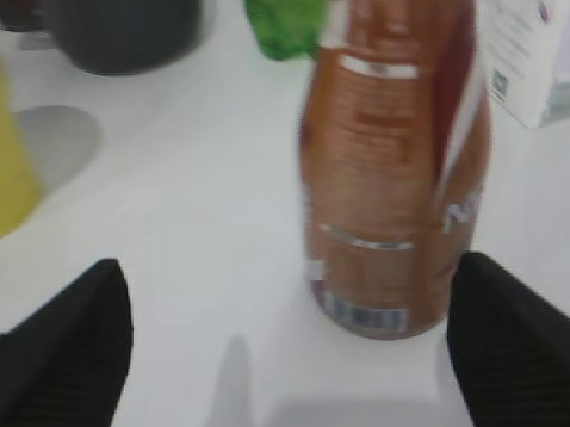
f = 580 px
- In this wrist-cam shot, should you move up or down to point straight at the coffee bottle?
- Up
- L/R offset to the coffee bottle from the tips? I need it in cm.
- Right: 2.4 cm
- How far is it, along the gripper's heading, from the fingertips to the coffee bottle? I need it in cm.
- 2.0 cm
